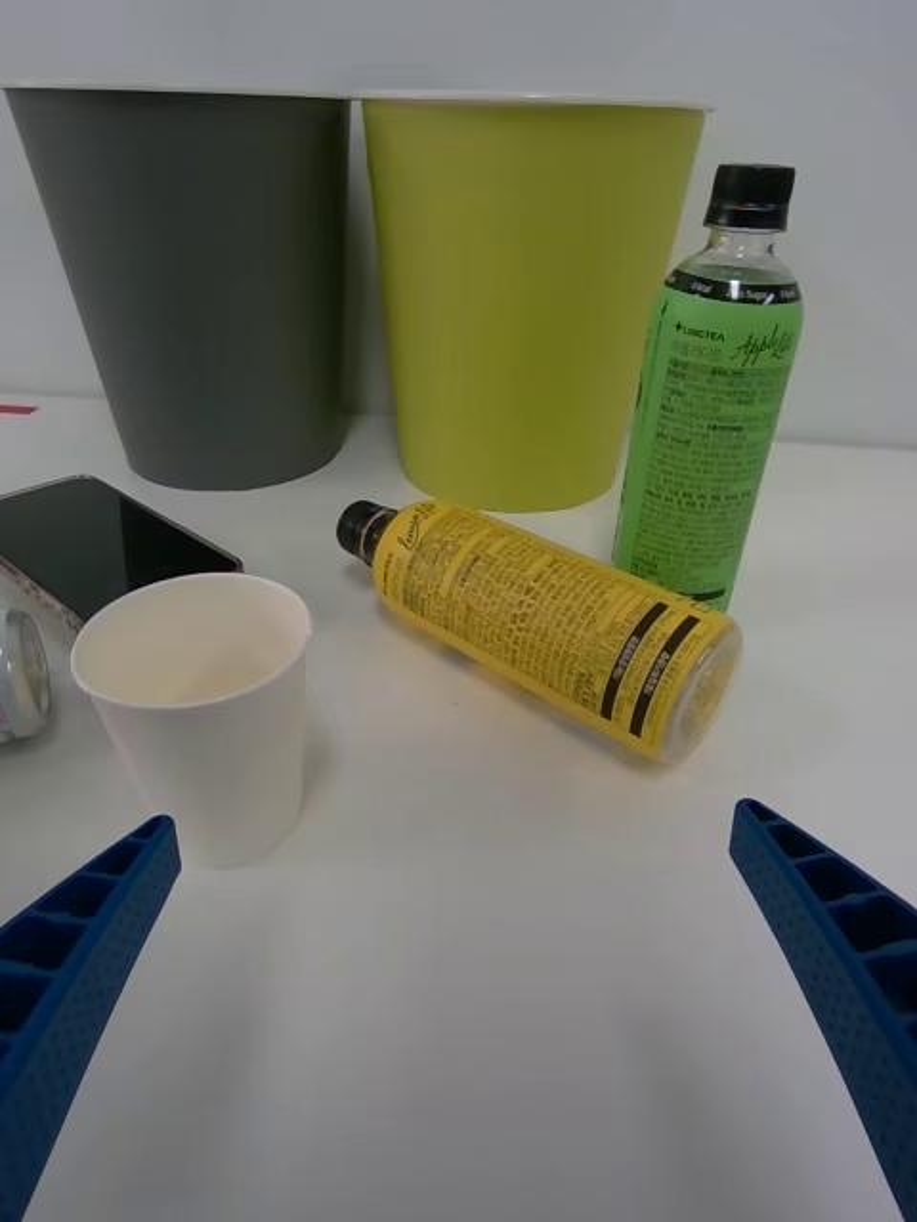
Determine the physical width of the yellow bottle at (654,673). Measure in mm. About 60 mm
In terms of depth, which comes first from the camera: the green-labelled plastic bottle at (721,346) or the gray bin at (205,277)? The green-labelled plastic bottle
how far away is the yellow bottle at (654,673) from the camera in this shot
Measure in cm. About 27.3 cm
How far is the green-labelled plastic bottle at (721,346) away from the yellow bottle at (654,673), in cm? About 13.6 cm
